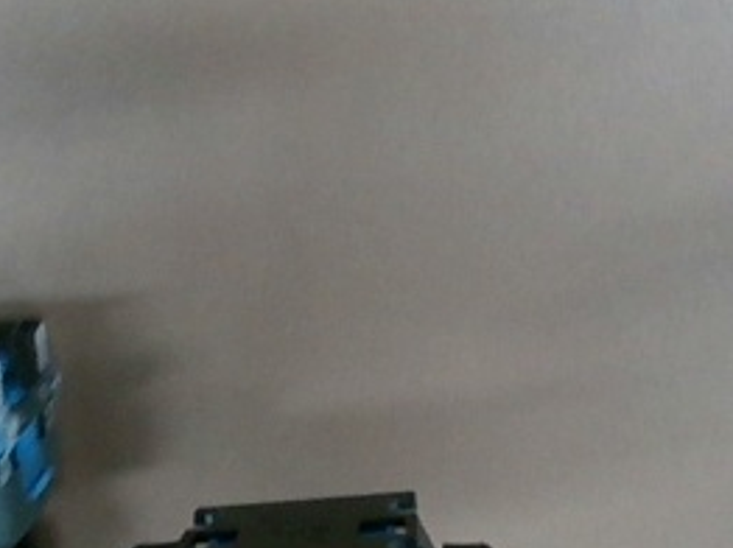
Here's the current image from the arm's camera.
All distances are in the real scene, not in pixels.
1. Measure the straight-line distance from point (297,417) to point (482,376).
4.1 centimeters
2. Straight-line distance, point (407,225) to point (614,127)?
4.6 centimeters
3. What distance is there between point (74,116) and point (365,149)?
5.9 centimeters
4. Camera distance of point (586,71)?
21.1 centimeters
